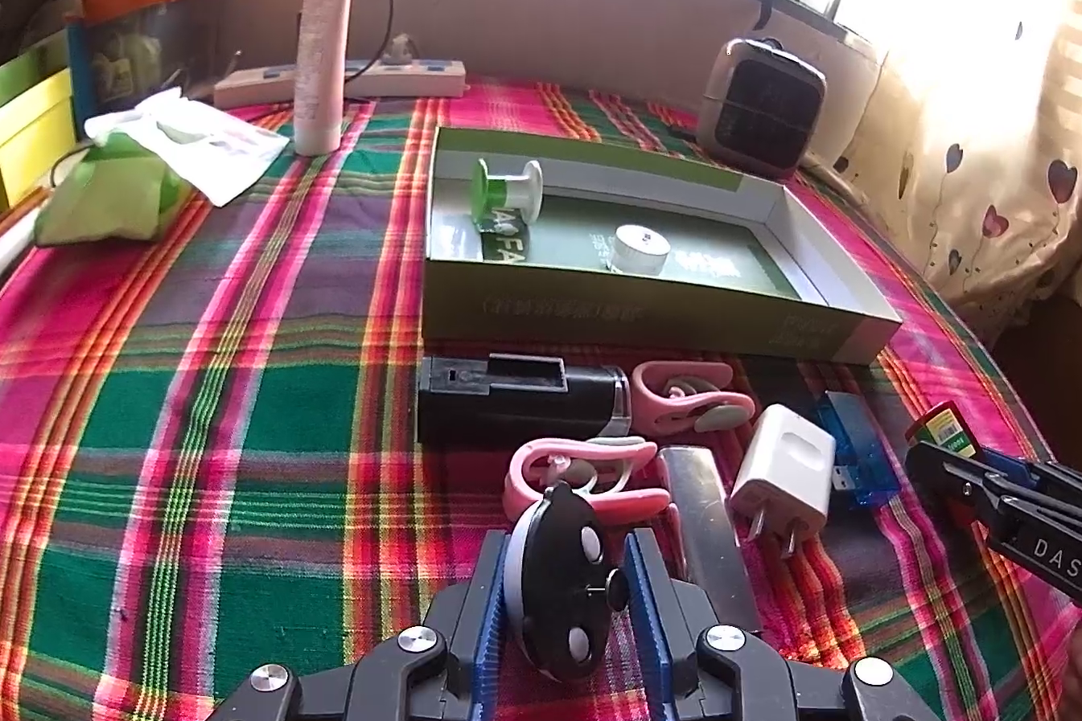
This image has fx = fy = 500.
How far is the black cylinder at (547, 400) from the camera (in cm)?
15.3
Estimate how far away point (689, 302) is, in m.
0.186
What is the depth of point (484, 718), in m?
0.067
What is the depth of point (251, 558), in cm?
11.4
